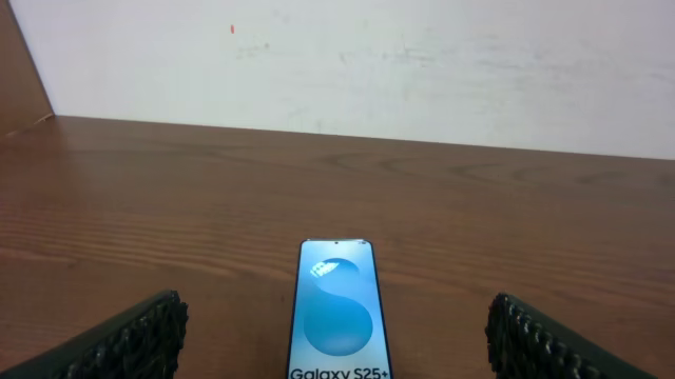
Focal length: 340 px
**Question:** Report the depth value at the spot at (486, 299). [centimetres] Format: JSON
**Answer:** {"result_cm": 31.2}

**Question:** Report the depth value at the spot at (143, 286). [centimetres] Format: JSON
**Answer:** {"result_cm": 30.2}

**Question:** Report the depth value at the spot at (336, 73). [centimetres] Format: JSON
**Answer:** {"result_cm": 55.8}

**Question:** Report the depth value at the spot at (461, 213). [centimetres] Format: JSON
**Answer:** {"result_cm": 42.7}

**Question:** Report the depth value at the spot at (504, 352). [centimetres] Format: JSON
**Answer:** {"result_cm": 8.7}

